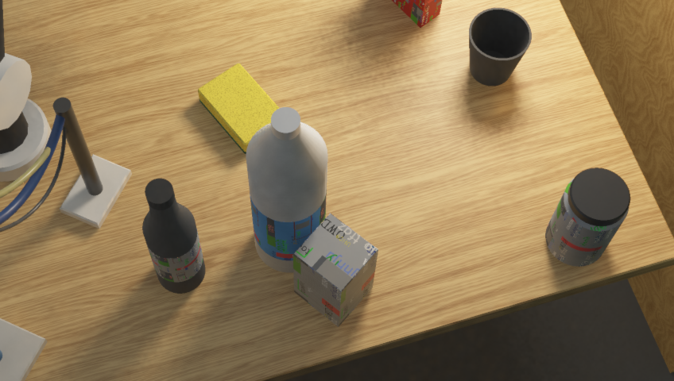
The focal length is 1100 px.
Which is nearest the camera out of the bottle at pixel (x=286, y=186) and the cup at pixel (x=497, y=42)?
the bottle
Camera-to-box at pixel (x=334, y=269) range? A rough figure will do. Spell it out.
one hundred twenty-four centimetres
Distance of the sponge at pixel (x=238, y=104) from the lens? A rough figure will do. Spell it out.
one hundred forty-four centimetres
